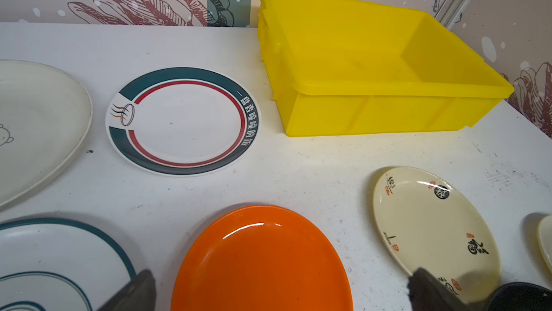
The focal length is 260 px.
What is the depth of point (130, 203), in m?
0.256
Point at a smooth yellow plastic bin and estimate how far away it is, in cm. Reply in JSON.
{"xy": [370, 69], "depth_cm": 52.2}
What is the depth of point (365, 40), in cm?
53.9
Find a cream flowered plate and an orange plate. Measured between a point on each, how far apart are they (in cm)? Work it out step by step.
Cream flowered plate: pixel (435, 234), depth ≈ 31.1 cm
Orange plate: pixel (263, 304), depth ≈ 22.6 cm
Gap across the image ≈ 20.5 cm
Depth gap = 31.1 - 22.6 = 8.5 cm
Distance = √(gap across the image² + depth gap²) = √(20.5² + 8.5²) = 22.2 cm
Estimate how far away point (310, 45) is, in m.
0.512
